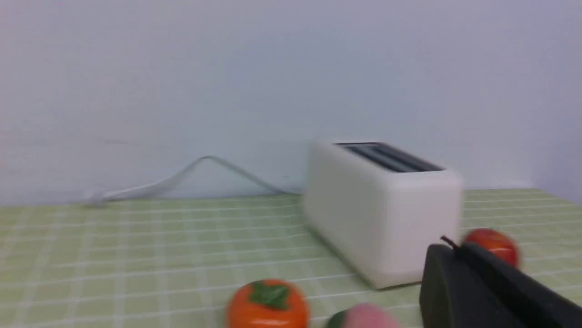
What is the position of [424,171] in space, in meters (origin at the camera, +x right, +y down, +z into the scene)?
(0.168, 0.004, 0.527)

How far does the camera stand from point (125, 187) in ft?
2.374

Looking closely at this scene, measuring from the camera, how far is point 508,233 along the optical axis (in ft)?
2.600

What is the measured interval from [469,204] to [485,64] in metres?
0.311

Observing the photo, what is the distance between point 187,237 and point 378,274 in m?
0.281

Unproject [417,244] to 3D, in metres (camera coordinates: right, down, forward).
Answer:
(0.155, 0.095, 0.516)

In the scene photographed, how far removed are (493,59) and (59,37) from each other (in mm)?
839

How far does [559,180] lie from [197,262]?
3.483ft

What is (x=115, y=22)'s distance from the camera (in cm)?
63.0

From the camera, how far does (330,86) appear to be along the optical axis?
791 mm

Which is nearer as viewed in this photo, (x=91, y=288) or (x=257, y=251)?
(x=91, y=288)

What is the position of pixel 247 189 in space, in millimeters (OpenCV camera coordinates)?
(-91, 41, 807)

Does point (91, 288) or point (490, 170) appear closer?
point (91, 288)

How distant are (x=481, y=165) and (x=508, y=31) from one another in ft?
1.026

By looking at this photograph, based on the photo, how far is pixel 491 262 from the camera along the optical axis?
10.2 cm

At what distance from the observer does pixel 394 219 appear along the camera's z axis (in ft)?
1.598

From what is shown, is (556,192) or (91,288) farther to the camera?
(556,192)

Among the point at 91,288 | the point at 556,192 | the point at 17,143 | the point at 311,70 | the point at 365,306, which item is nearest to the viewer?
the point at 365,306

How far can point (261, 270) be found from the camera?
0.546m

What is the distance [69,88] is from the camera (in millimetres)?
641

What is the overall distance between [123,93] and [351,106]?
0.422 m

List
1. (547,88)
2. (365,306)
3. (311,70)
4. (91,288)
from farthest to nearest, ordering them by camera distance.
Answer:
(547,88) → (311,70) → (91,288) → (365,306)

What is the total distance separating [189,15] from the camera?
661 millimetres
